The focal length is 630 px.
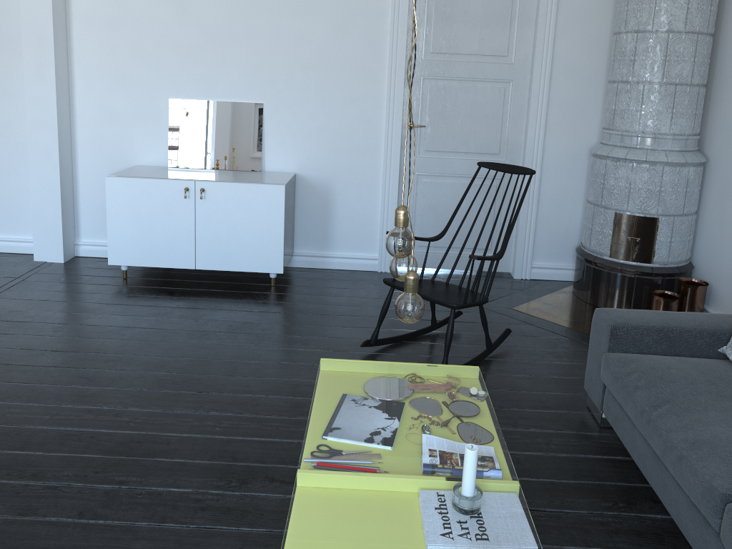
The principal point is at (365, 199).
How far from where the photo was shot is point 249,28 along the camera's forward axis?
4.54 metres

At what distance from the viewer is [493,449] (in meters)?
10.5

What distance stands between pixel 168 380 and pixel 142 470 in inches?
27.6

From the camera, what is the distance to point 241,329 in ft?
11.9

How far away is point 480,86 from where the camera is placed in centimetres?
463

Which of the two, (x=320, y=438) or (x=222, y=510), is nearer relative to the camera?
(x=222, y=510)

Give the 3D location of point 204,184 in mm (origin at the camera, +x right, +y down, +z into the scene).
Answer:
(-1072, -98, 4188)

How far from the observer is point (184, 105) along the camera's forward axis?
4.64m

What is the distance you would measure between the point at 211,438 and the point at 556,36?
11.5 ft

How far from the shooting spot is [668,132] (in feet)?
13.1

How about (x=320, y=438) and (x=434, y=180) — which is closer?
(x=434, y=180)

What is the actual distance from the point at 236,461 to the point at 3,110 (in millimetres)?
3591

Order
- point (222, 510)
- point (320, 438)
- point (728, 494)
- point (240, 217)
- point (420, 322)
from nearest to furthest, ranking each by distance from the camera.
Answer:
point (728, 494)
point (222, 510)
point (420, 322)
point (240, 217)
point (320, 438)

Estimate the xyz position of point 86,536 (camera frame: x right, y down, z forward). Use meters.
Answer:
(-0.88, 1.06, 1.97)

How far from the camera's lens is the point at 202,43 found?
15.0 ft

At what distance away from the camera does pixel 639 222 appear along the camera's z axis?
160 inches

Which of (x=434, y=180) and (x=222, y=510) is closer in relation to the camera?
(x=222, y=510)

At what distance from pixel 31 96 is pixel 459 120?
307cm

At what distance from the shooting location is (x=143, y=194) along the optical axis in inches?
166

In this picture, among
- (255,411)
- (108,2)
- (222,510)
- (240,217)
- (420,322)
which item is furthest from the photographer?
(108,2)

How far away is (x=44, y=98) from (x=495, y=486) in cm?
908

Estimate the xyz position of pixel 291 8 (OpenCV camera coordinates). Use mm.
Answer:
(-535, -1368, 4504)

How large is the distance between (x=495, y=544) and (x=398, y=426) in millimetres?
2405
